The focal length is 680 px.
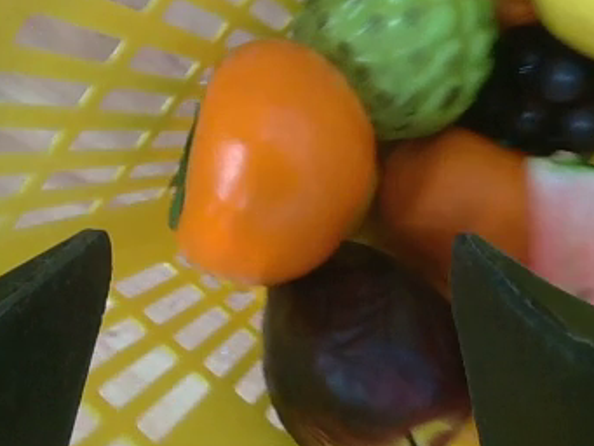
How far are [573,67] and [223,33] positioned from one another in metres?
0.137

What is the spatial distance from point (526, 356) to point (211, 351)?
0.584ft

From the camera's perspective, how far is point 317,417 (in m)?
0.226

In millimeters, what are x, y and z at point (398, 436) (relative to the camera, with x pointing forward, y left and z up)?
(221, -32, -67)

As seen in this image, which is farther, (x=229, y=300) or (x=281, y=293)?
(x=229, y=300)

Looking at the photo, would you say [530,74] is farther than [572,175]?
Yes

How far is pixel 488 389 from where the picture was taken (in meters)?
0.120

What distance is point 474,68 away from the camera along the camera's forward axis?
0.242m

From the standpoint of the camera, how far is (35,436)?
0.112 meters

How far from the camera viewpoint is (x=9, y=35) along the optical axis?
0.142m

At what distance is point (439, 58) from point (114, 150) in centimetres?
11.6

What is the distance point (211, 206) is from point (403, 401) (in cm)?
8.5

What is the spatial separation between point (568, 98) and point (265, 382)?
0.160 m

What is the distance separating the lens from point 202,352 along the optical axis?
0.843 feet

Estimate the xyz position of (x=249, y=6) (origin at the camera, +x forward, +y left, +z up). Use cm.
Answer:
(23.0, 1.6, 7.5)

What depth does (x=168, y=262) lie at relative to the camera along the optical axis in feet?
0.947

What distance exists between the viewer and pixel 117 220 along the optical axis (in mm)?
258

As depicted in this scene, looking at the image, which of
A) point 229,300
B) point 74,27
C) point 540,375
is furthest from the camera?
point 229,300

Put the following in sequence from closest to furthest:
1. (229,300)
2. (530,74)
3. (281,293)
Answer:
1. (281,293)
2. (530,74)
3. (229,300)

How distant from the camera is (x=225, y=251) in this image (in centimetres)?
20.9

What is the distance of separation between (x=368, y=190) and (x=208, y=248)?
0.059m

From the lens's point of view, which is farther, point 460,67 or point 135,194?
point 135,194

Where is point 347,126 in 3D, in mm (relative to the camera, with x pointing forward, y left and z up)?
(210, -16, 30)
